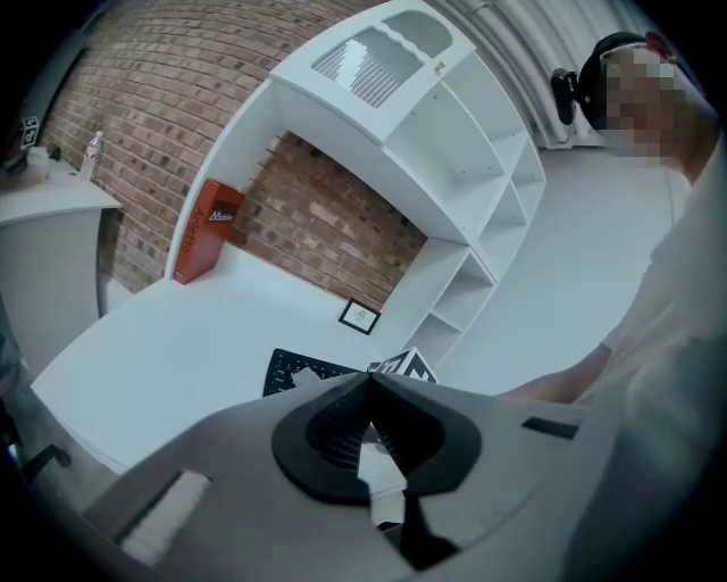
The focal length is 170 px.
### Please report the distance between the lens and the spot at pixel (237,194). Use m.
Approx. 0.360 meters.

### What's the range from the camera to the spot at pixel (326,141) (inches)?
Approx. 15.8 inches.

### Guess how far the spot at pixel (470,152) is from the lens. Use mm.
Approx. 483 millimeters.

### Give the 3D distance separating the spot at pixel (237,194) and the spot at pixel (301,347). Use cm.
Approx. 44.0 centimeters.

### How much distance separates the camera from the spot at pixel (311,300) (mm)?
Approx. 648 millimeters.

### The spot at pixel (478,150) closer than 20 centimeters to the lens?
No.

